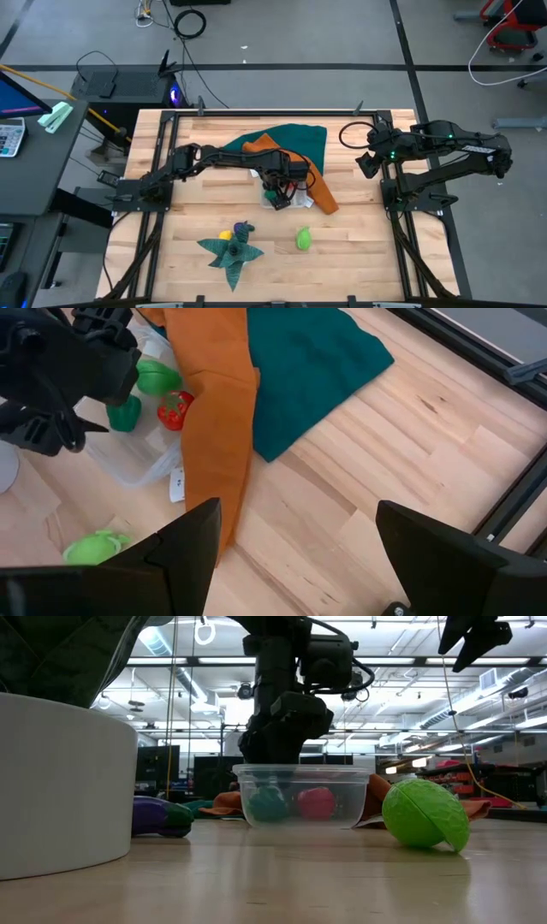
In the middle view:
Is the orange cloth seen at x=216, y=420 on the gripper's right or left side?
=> Left
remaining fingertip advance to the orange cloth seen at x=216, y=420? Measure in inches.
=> 8.6in
